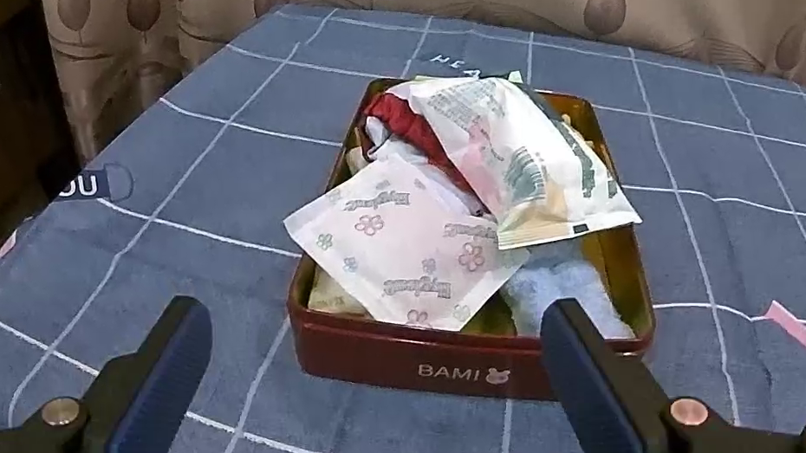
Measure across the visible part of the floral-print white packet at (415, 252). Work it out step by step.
Physical span ≈ 9.6 cm
Opposite edges: (341, 183), (478, 310)
Span in pixels = √((478 - 341)² + (310 - 183)²) = 187 px
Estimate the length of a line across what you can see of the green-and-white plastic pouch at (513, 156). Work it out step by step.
Physical span ≈ 6.4 cm
Opposite edges: (471, 186), (563, 121)
Span in pixels = √((563 - 471)² + (186 - 121)²) = 113 px
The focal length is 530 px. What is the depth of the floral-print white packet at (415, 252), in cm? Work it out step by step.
Distance = focal length · physical span / span in pixels = 530 · 9.6 / 187 = 27.2 cm
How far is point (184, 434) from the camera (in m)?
0.217
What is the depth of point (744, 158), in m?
0.406
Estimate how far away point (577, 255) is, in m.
0.275
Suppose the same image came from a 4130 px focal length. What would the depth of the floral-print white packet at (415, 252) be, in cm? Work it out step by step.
Distance = focal length · physical span / span in pixels = 4130 · 9.6 / 187 = 212.0 cm
